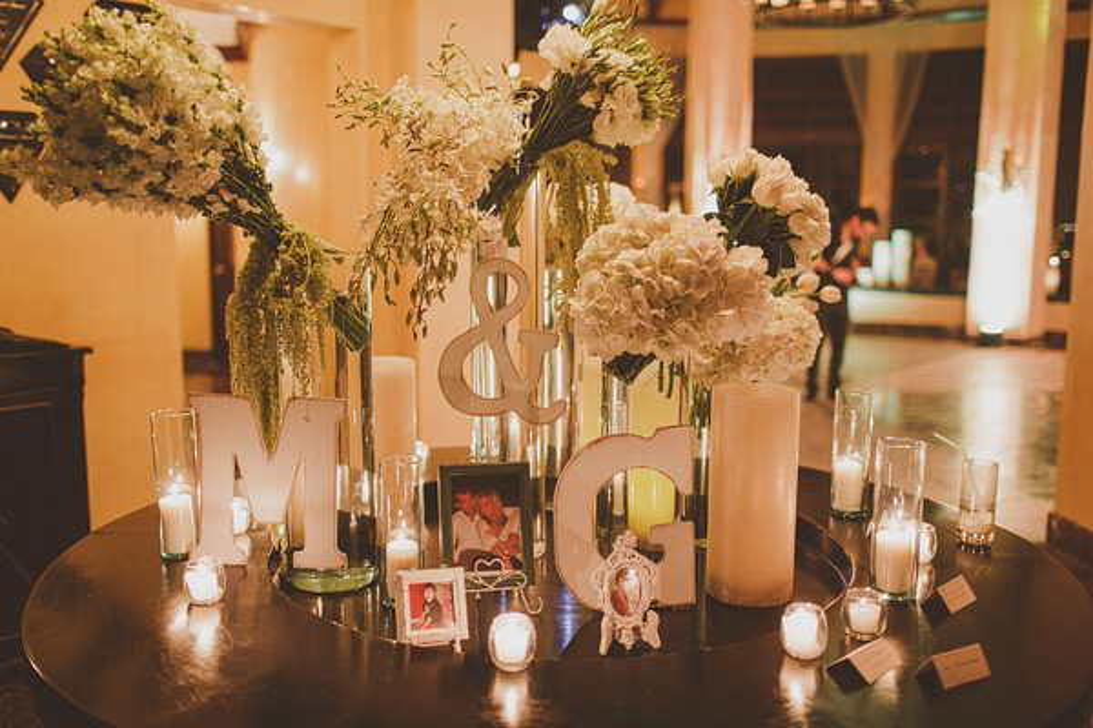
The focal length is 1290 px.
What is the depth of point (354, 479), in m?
1.830
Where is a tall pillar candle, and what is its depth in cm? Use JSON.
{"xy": [753, 494], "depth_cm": 178.4}
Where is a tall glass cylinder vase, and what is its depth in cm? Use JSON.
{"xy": [552, 368], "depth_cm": 198.2}
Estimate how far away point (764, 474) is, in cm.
178.0
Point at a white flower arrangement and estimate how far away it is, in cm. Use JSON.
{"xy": [436, 173], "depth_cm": 173.3}
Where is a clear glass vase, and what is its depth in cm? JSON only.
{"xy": [350, 472], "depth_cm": 182.6}
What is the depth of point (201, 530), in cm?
185.6
